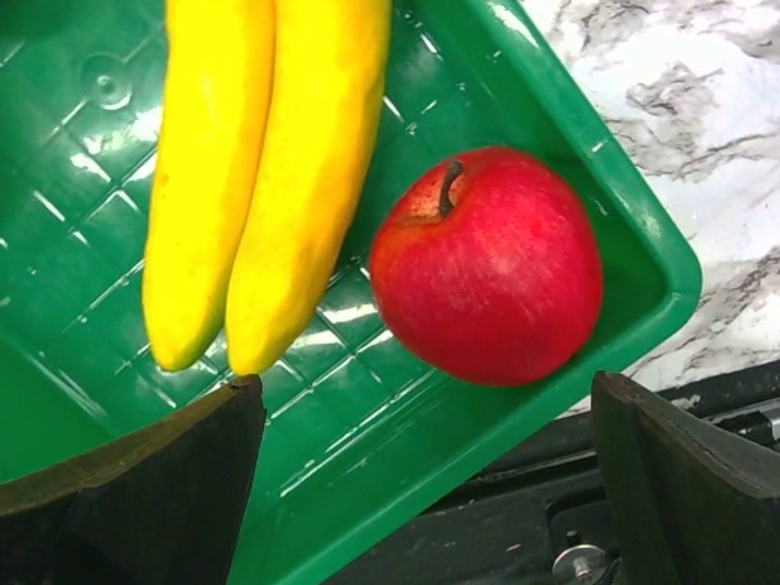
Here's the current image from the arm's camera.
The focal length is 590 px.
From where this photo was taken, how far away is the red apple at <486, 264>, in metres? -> 0.166
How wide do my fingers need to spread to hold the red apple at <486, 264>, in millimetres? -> 77
